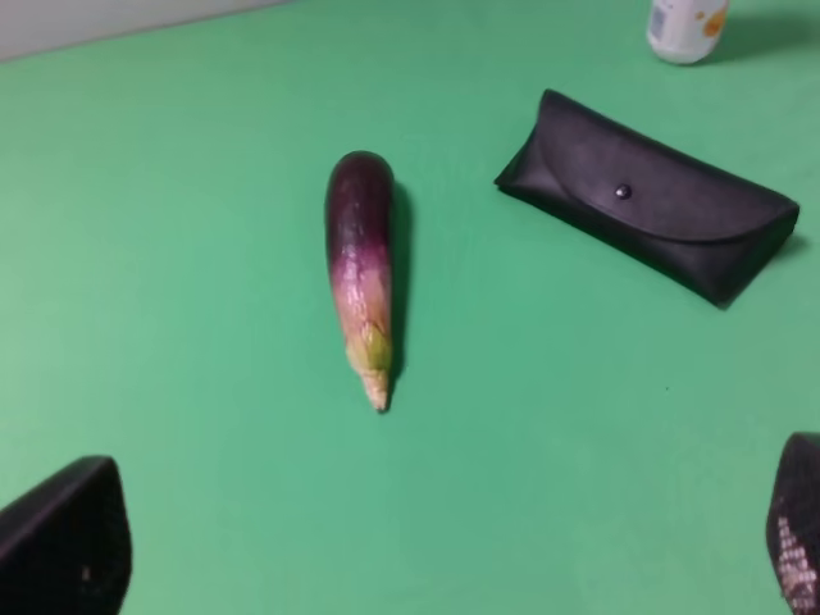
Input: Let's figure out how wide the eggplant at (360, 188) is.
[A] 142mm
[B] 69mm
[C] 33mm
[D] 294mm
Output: [C]
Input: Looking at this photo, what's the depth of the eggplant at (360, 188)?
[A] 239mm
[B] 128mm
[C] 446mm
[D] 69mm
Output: [C]
